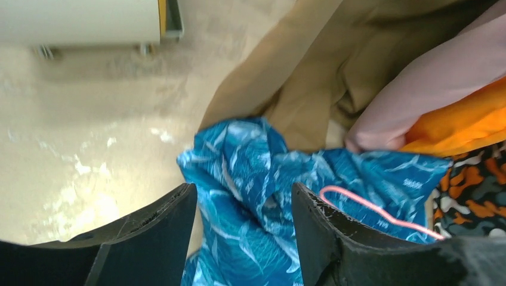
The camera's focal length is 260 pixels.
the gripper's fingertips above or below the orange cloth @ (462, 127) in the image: below
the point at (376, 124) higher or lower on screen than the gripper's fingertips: higher
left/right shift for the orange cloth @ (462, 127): right 259 mm
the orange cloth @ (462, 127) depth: 309 mm
